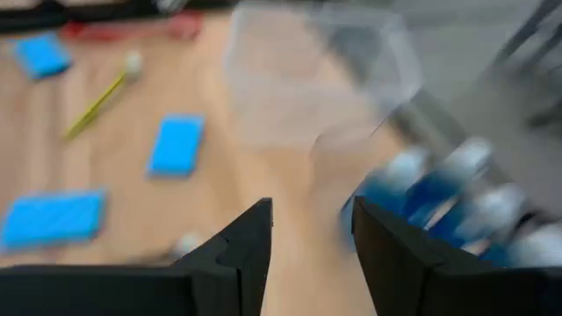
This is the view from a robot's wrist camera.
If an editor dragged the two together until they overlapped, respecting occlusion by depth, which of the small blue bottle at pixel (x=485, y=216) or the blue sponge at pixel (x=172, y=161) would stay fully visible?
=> the small blue bottle
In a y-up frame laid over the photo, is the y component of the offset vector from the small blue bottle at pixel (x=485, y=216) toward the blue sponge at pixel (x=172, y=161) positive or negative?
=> positive
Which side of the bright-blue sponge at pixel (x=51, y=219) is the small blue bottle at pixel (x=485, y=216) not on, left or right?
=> left
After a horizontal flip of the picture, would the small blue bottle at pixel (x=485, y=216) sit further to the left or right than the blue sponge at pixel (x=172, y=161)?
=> left
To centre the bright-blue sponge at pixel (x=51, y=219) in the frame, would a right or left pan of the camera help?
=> left
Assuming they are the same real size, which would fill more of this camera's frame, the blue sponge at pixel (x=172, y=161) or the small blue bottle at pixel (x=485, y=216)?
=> the small blue bottle
